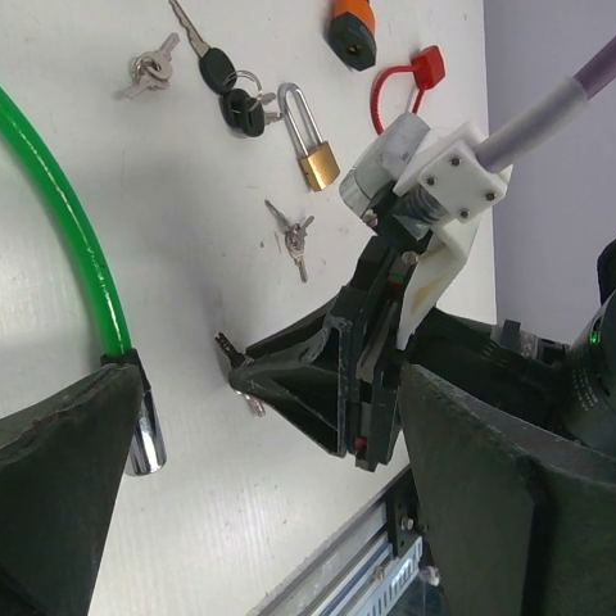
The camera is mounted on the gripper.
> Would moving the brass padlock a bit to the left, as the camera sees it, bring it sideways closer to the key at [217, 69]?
Yes.
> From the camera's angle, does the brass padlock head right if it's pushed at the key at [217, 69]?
No.
